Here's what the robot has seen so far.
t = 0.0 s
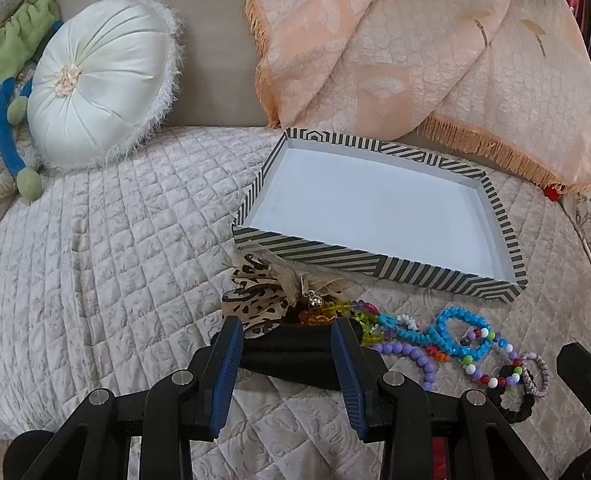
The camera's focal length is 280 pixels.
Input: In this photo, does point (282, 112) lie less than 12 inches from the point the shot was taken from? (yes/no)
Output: no
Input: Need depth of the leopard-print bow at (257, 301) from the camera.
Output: 7.3 inches
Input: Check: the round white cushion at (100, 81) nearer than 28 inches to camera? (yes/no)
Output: yes
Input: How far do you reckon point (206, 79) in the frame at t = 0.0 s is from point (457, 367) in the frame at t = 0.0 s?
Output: 24.2 inches
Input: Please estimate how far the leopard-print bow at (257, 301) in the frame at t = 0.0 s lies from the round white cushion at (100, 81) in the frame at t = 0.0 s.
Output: 18.5 inches
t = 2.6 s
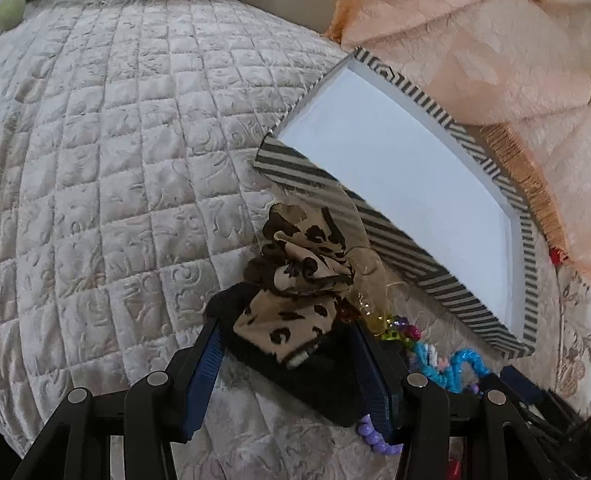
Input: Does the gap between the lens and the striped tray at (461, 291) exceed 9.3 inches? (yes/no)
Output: no
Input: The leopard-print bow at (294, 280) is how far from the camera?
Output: 4.7 inches
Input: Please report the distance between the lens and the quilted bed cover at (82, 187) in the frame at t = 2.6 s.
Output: 5.4 inches
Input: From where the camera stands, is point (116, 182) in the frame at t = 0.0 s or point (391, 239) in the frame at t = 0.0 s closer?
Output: point (391, 239) in the frame at t = 0.0 s
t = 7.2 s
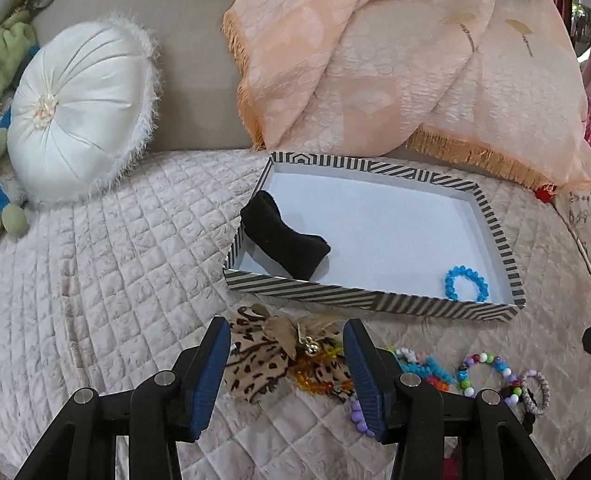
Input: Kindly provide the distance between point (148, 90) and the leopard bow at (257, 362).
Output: 17.9 inches
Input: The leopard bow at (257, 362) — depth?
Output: 6.8 inches
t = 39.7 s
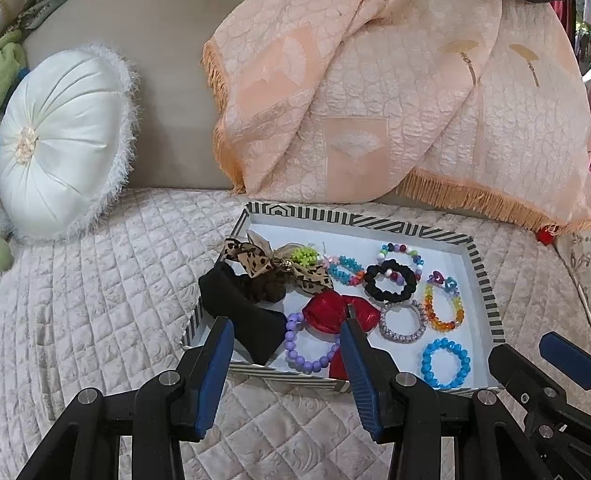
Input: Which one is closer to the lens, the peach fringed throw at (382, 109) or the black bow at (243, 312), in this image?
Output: the black bow
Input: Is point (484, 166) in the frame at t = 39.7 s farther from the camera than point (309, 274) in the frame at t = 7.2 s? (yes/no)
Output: yes
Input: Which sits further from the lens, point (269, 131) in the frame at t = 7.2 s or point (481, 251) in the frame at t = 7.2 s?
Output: point (269, 131) in the frame at t = 7.2 s
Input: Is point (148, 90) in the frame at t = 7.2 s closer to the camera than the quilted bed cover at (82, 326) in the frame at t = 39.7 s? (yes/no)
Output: no
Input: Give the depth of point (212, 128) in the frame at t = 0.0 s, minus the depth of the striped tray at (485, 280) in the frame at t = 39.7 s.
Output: 9.4 inches
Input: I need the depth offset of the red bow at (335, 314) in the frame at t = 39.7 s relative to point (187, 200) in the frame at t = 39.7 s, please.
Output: -8.2 inches
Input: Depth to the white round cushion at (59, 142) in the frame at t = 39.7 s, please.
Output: 12.6 inches
